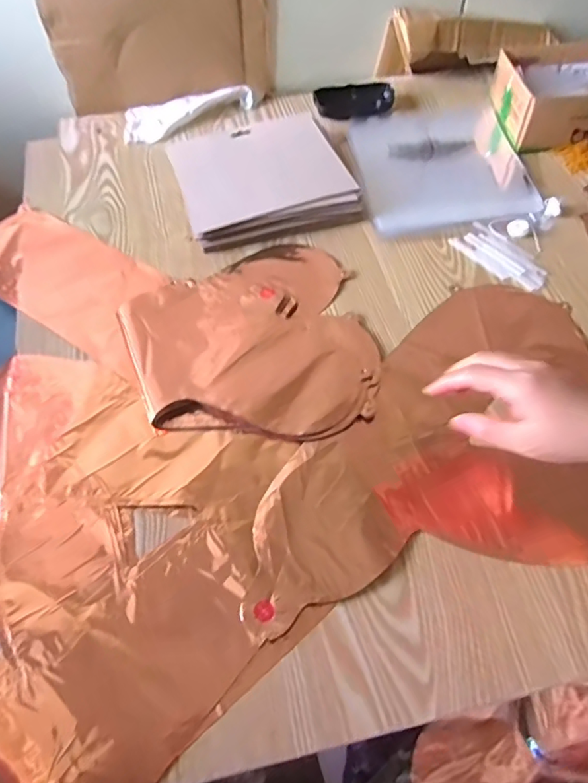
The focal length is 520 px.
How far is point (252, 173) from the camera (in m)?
0.619
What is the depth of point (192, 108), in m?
0.706
